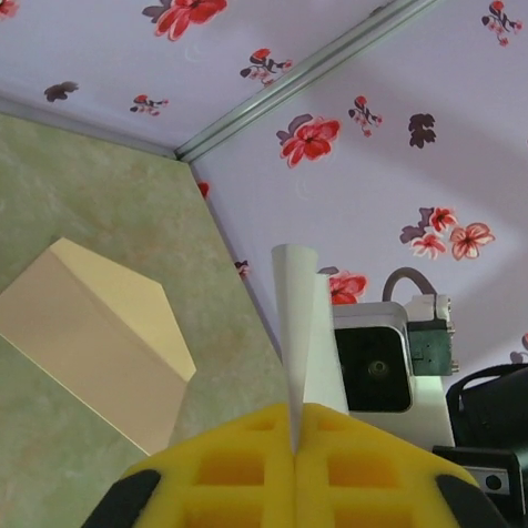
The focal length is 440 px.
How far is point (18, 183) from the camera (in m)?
0.44
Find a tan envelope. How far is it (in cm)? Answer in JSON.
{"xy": [90, 338], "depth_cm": 43.2}
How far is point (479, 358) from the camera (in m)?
0.72
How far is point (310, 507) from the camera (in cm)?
5.7
